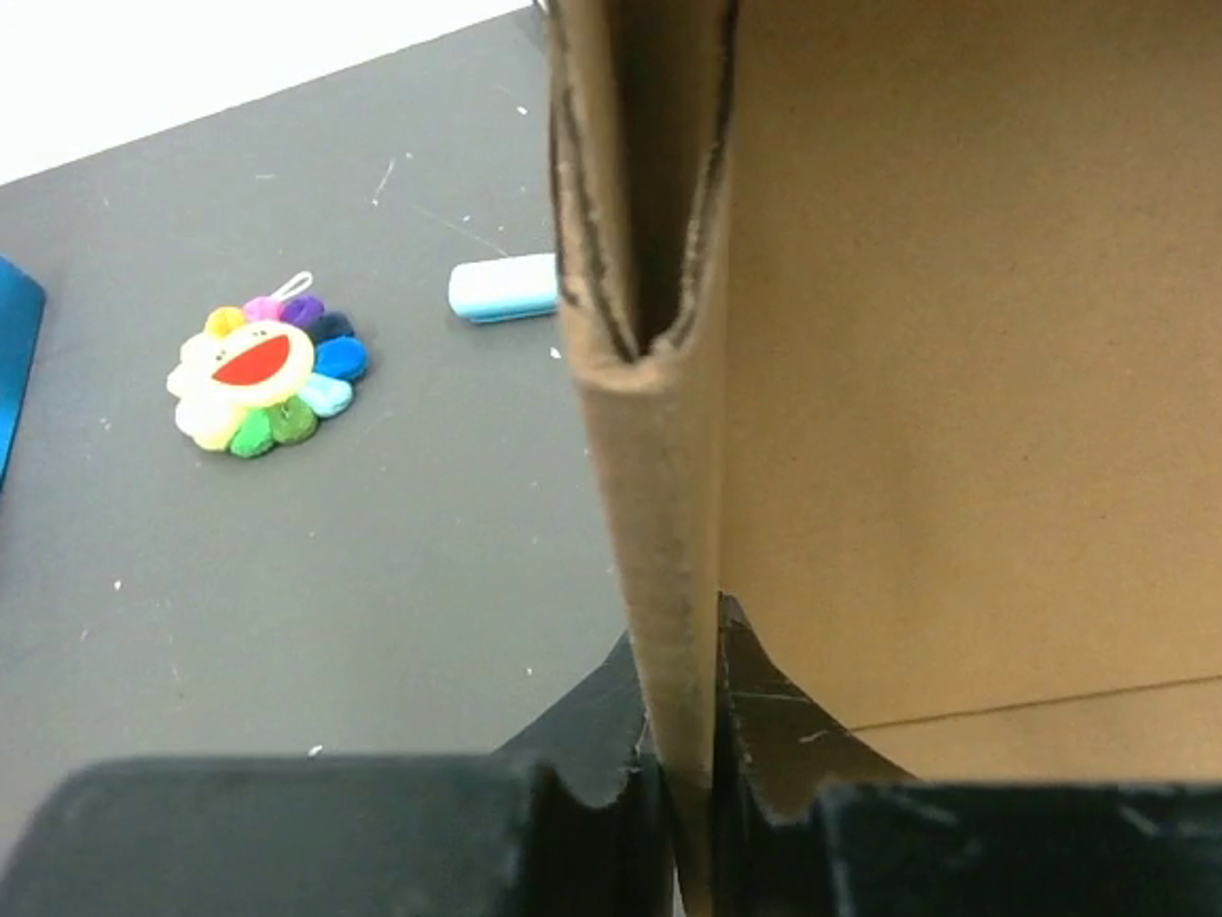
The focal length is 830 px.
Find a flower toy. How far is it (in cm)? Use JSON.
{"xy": [270, 369], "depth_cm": 30.2}
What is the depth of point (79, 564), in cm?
28.1
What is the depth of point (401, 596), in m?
0.256
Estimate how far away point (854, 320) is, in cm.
12.5
